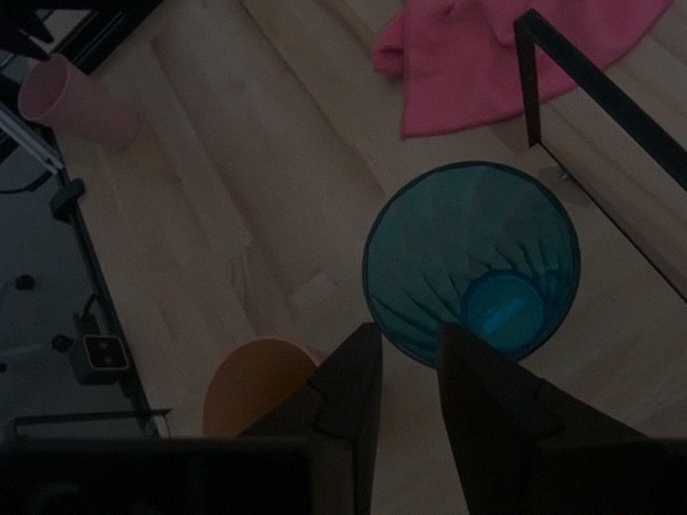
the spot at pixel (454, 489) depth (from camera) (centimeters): 32
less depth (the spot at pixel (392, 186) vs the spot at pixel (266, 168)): spot at pixel (392, 186)
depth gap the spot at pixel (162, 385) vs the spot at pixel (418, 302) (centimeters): 28
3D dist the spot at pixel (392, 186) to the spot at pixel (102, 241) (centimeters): 39
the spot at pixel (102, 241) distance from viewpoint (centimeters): 61
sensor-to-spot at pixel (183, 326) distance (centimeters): 51
